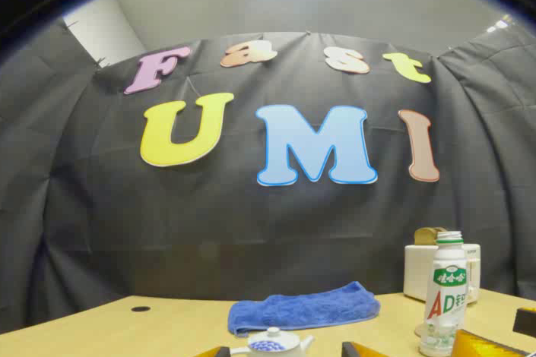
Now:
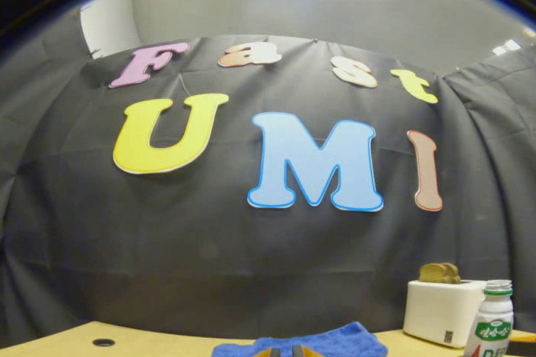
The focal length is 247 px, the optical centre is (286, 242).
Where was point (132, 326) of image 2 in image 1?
[164, 296]
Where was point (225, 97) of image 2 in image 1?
[231, 95]
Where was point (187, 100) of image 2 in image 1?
[198, 101]
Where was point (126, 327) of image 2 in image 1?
[159, 297]
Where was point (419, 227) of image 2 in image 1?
[416, 197]
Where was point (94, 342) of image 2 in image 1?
[133, 309]
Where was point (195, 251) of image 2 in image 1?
[217, 225]
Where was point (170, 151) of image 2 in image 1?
[189, 145]
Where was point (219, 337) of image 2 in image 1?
[239, 299]
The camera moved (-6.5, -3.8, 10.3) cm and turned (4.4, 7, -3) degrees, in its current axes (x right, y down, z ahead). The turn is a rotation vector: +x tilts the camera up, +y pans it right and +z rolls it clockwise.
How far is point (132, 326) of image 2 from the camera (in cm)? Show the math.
In image 1: (164, 296)
Lens distortion: too large to triangulate
Depth by eye ≈ 55.5 cm
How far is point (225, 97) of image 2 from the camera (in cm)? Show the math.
In image 1: (231, 95)
Lens distortion: too large to triangulate
Depth by eye ≈ 59.9 cm
